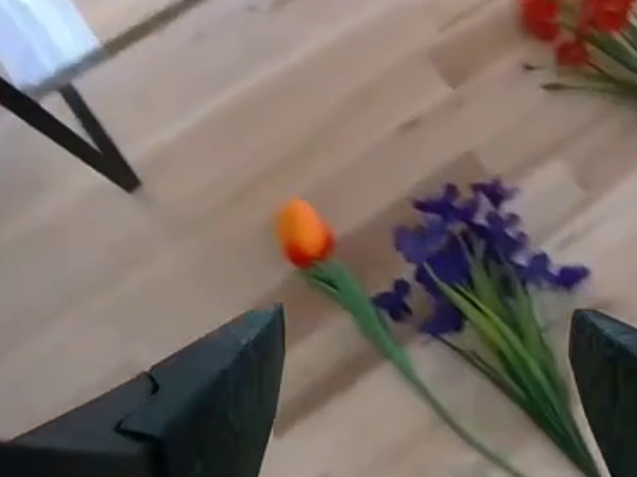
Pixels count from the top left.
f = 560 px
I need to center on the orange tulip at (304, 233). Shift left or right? left
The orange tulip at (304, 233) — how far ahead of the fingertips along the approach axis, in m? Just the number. 0.247
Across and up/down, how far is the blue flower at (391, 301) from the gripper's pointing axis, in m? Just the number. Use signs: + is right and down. -0.007, 0.117
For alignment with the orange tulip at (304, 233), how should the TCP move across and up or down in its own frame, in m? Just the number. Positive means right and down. -0.065, 0.066
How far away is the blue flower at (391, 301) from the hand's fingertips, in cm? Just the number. 27.6
